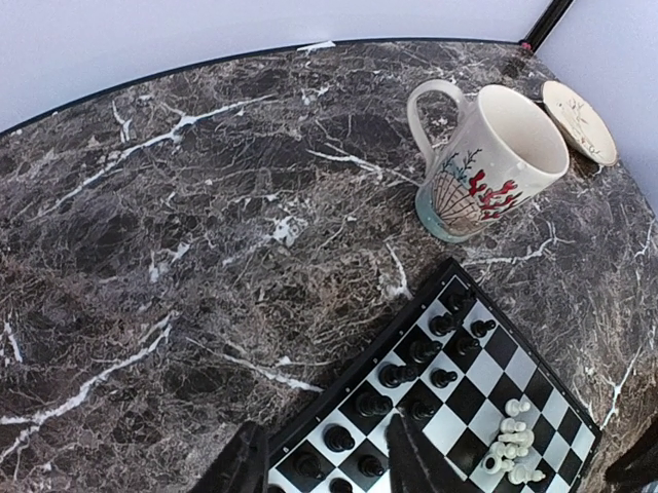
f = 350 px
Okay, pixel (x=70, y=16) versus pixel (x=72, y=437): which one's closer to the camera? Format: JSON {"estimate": "pixel (x=72, y=437)"}
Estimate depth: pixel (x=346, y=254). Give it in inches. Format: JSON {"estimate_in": 12.3}
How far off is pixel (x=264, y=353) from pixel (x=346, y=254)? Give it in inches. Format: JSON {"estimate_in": 4.4}
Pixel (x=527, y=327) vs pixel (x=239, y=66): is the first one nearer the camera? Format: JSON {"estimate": true}
